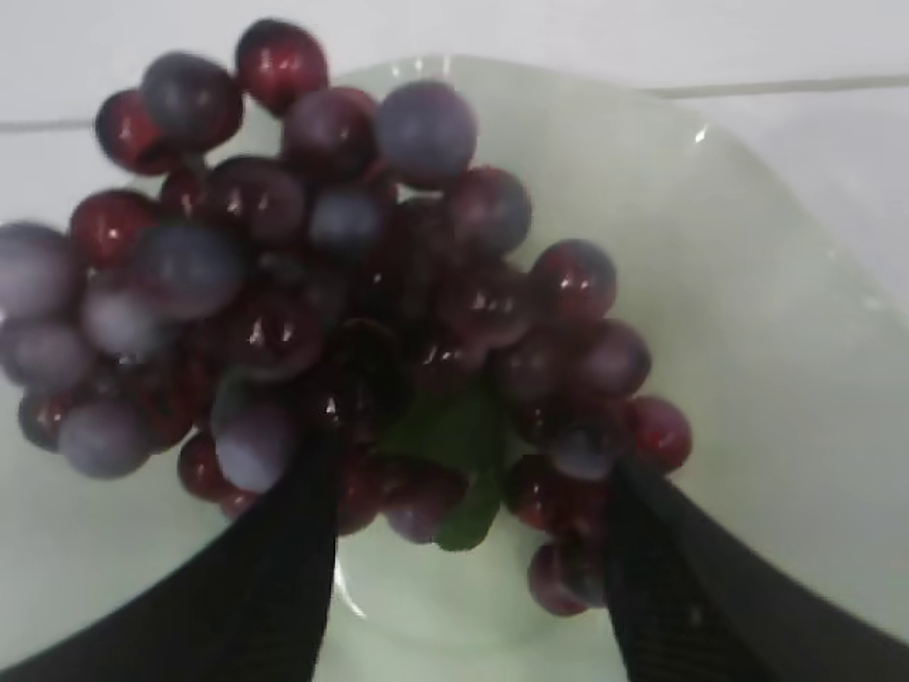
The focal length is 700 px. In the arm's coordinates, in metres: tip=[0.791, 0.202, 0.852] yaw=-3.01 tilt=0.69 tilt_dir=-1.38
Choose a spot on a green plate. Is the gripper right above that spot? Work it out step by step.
Green plate: at (769, 328)
Where the gripper would land: (473, 512)
Error right in the image ≈ 0.076 m
Error up in the image ≈ 0.047 m
Image right, in the arm's axes = (cos(yaw), sin(yaw)) = (cos(-3.01), sin(-3.01)) = (-0.991, -0.131)
Image up, in the arm's axes = (-sin(yaw), cos(yaw)) = (0.131, -0.991)
Move = error right × image right + error up × image up = 0.076 × (-0.991, -0.131) + 0.047 × (0.131, -0.991) = (-0.069, -0.057) m
Goal = tip + move = (0.791, 0.202) + (-0.069, -0.057) = (0.722, 0.145) m
Length of the move = √((-0.069)² + (-0.057)²) = 0.089 m
Lined up (within 0.02 m)? 0.089 ≥ 0.02, so no
